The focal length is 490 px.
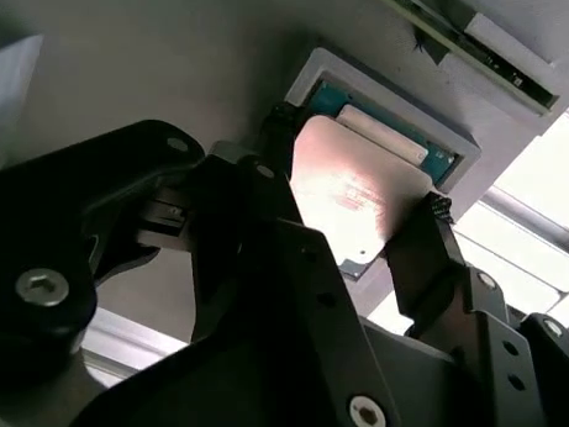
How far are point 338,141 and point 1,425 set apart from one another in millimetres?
101

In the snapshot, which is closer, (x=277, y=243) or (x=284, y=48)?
(x=277, y=243)

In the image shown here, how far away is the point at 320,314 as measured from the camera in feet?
0.246

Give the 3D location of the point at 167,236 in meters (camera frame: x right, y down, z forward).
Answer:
(-0.025, 0.005, 0.107)

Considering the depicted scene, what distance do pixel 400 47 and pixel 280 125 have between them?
0.041 m

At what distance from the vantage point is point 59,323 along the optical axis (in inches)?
2.47

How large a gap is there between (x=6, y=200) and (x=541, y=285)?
18.6cm

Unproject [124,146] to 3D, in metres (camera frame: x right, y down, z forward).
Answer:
(-0.032, -0.013, 0.100)

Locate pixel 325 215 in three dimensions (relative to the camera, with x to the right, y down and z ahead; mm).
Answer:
(12, 1, 147)

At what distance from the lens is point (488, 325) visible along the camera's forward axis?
9.4 cm

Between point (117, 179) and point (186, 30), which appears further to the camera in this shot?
point (186, 30)

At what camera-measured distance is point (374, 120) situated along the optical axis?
5.32 inches

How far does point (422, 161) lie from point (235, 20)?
6.6 cm

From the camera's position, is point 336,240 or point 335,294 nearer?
point 335,294

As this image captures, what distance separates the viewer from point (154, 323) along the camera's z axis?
0.667 ft

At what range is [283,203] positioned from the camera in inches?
4.01

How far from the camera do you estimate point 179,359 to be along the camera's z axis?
0.070 metres

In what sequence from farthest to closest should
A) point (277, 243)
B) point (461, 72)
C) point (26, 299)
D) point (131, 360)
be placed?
point (131, 360), point (461, 72), point (277, 243), point (26, 299)

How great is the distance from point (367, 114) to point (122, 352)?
0.518ft

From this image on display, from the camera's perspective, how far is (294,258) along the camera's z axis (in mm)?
84

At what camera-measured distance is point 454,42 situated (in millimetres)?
111

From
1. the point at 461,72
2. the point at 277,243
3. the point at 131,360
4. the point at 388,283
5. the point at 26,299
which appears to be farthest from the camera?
the point at 131,360

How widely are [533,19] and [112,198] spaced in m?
0.118
